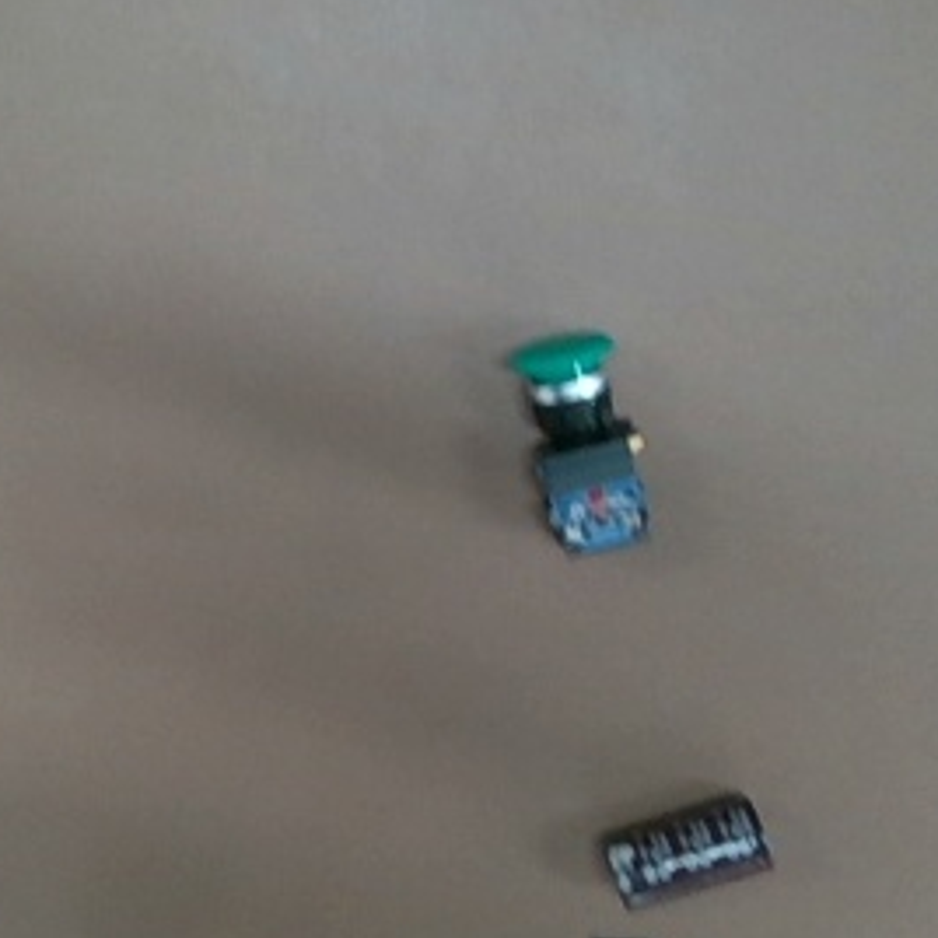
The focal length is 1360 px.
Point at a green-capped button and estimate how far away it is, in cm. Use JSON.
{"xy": [582, 453], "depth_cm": 50.1}
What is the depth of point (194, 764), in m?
0.57
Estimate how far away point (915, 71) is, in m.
0.49
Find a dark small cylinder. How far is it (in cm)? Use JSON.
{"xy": [691, 852], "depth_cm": 53.5}
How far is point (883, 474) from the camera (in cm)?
52.0
